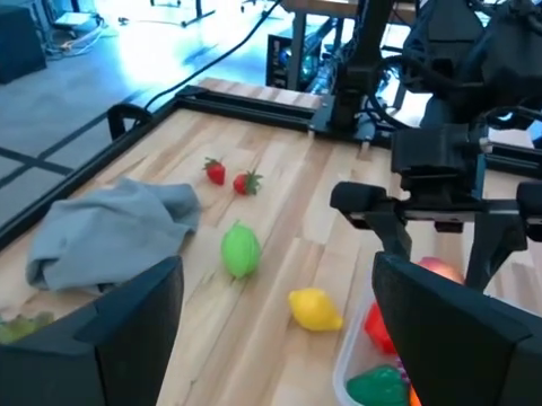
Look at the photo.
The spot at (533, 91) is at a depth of 282 mm.
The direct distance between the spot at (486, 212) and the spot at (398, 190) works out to 327 mm.
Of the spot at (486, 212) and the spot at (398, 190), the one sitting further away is the spot at (398, 190).
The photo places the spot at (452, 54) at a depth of 350 mm.
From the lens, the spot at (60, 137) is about 2298 mm away.
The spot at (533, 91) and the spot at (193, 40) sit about 4157 mm from each other.
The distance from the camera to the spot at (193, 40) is 3934 mm.
